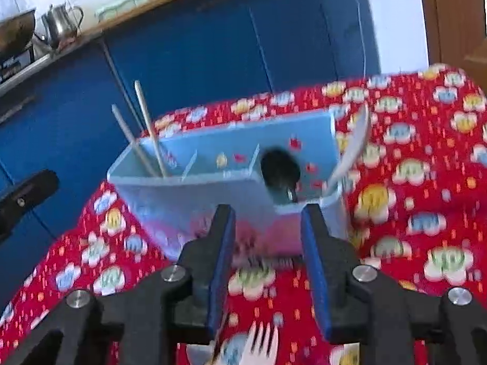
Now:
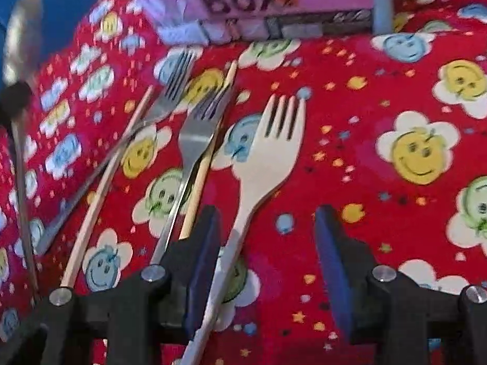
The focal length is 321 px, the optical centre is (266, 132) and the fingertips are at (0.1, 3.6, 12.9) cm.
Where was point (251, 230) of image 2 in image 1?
out of view
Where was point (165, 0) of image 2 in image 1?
[168, 234]
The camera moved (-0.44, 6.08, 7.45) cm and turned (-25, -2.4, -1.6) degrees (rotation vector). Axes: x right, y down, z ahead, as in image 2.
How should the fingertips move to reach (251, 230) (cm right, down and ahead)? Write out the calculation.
Same point in image 1: out of view, so can't triangulate
Depth by eye: about 14.1 cm
Right of the camera: about -0.7 cm
Down from the camera: about 4.5 cm
From the fingertips = (right, down, depth) - fingertips = (-0.7, 4.5, 14.1) - (0.1, 3.6, 12.9) = (-0.8, 0.9, 1.2) cm
Would the fingertips close on that exact spot? maybe
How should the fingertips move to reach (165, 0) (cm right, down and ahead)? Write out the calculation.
Same point in image 1: (168, 234)
Lens distortion: too large to triangulate
Depth by eye: about 20.5 cm
Right of the camera: about -7.1 cm
Down from the camera: about -9.3 cm
From the fingertips = (right, down, depth) - fingertips = (-7.1, -9.3, 20.5) - (0.1, 3.6, 12.9) = (-7.2, -12.9, 7.6) cm
Would the fingertips close on that exact spot? no
